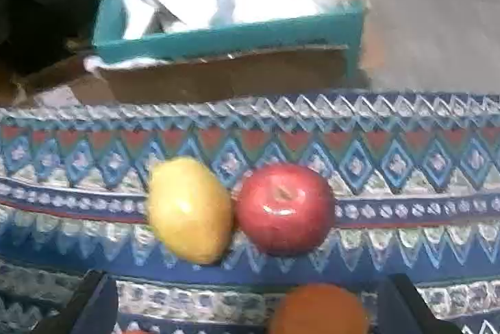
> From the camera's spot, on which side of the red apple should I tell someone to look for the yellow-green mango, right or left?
Left
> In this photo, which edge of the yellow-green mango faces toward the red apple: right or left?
Right
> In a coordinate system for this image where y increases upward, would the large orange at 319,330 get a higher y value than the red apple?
No
